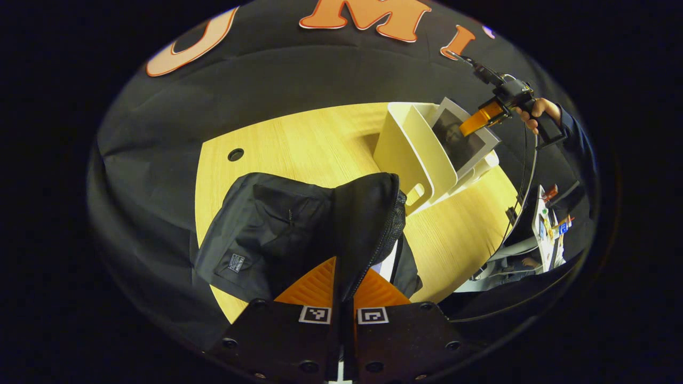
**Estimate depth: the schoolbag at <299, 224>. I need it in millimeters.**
About 330 millimeters.

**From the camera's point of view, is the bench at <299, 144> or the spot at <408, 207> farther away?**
The bench at <299, 144>, I'd say.

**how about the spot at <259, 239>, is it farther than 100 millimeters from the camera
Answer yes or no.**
Yes

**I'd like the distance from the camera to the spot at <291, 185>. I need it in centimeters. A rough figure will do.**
Depth: 36 centimeters.

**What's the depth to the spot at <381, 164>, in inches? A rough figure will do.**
Close to 18 inches.

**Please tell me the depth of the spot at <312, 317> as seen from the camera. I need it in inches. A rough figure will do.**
I'd estimate 2 inches.

